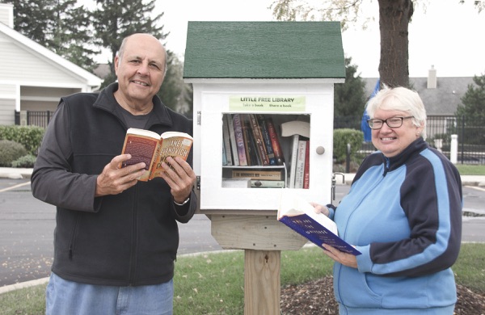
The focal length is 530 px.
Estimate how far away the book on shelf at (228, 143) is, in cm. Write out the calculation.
Endpoints: (224, 114), (229, 165)
Actual size ≈ 24.7 cm
Apparent size = √((229 - 224)² + (165 - 114)²) = 51 px
Depth = focal length × actual size / apparent size = 530 × 24.7 / 51 = 256.7 cm
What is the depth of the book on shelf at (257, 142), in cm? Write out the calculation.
Endpoints: (252, 114), (265, 165)
Actual size ≈ 26.2 cm
Apparent size = √((265 - 252)² + (165 - 114)²) = 53 px
Depth = focal length × actual size / apparent size = 530 × 26.2 / 53 = 262.0 cm
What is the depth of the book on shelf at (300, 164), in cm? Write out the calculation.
Endpoints: (303, 140), (298, 188)
Actual size ≈ 23.0 cm
Apparent size = √((303 - 298)² + (188 - 140)²) = 48 px
Depth = focal length × actual size / apparent size = 530 × 23.0 / 48 = 254.0 cm
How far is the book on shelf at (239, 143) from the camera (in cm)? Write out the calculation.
Endpoints: (236, 114), (243, 165)
Actual size ≈ 25.6 cm
Apparent size = √((243 - 236)² + (165 - 114)²) = 51 px
Depth = focal length × actual size / apparent size = 530 × 25.6 / 51 = 266.0 cm
